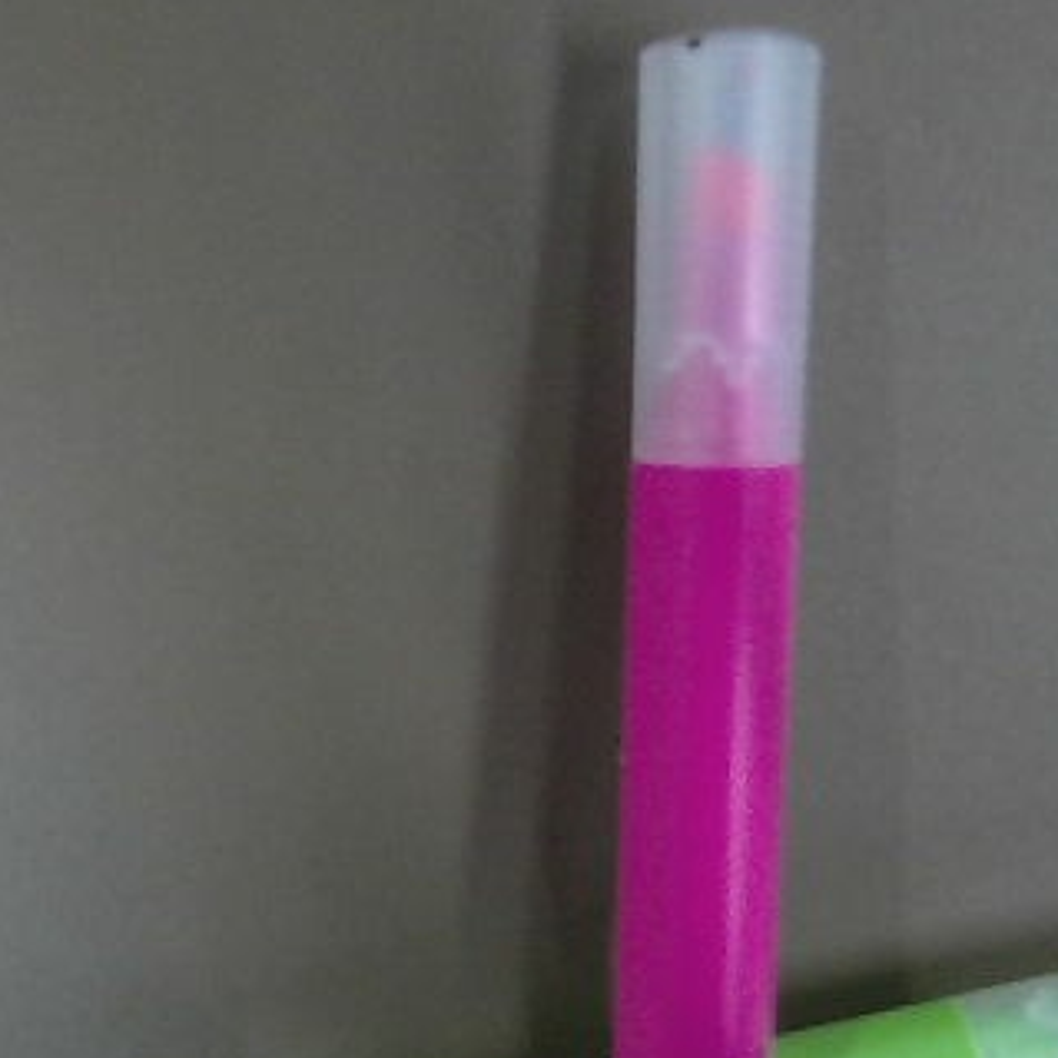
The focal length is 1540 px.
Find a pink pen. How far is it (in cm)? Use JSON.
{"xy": [724, 97], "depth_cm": 12.9}
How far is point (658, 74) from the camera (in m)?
0.133
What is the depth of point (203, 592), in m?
0.153
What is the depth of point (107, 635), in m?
0.154
